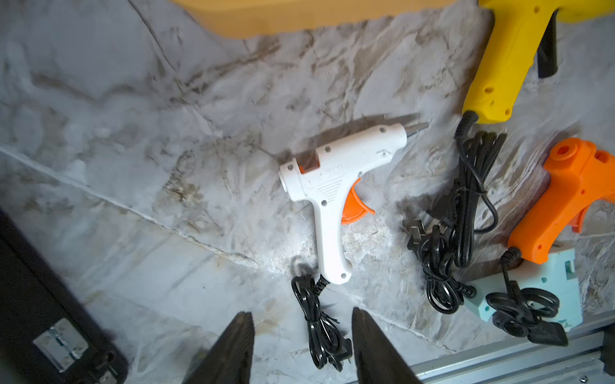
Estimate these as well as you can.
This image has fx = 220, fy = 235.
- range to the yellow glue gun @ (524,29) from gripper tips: 24 cm
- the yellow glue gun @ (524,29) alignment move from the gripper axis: 16 cm to the right, 12 cm up
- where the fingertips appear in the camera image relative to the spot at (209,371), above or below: above
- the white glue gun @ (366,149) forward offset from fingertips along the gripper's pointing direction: 10 cm
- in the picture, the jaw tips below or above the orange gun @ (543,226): below
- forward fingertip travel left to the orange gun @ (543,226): 10 cm
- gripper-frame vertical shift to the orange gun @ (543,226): 2 cm down
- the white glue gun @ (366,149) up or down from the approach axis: up
